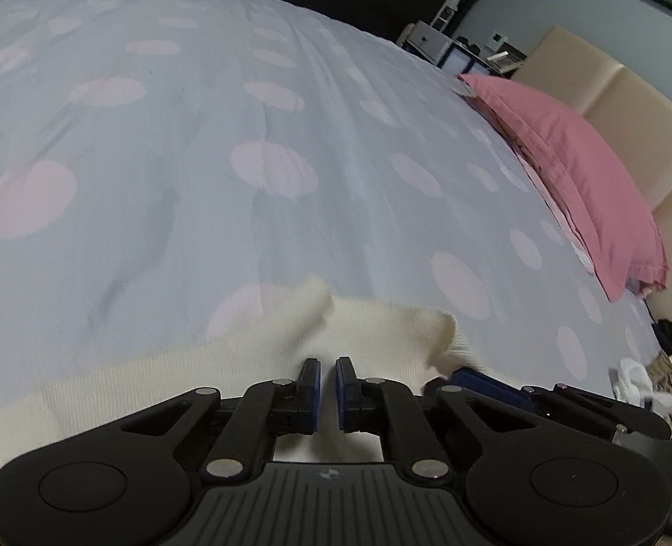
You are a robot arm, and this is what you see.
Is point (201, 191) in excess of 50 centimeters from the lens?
no
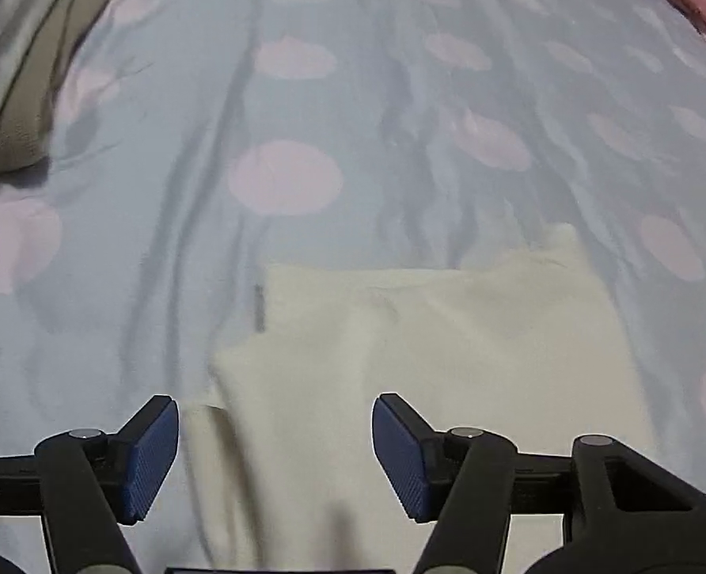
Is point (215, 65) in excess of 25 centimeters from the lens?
yes
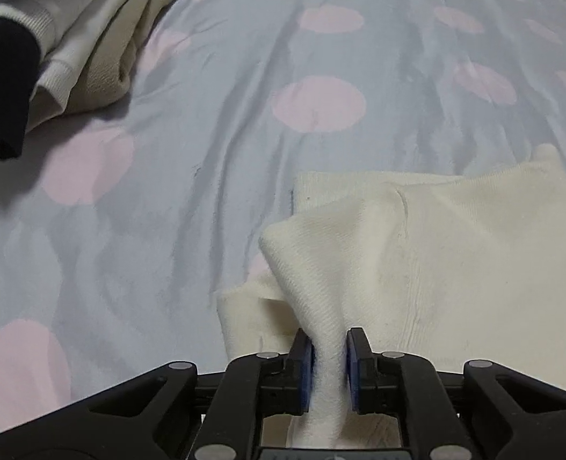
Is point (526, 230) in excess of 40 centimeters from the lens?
no
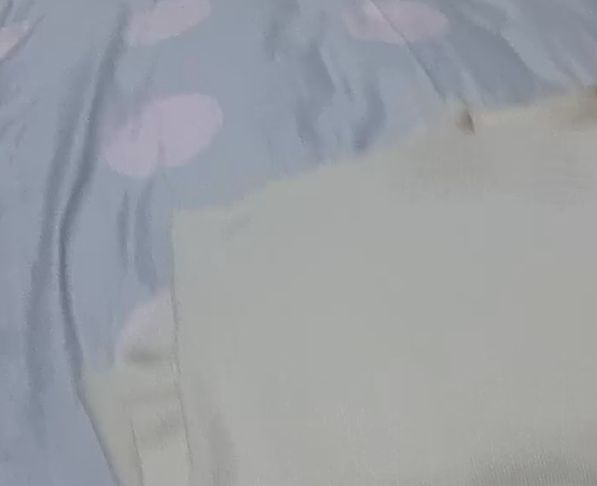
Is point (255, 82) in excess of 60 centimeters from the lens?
no
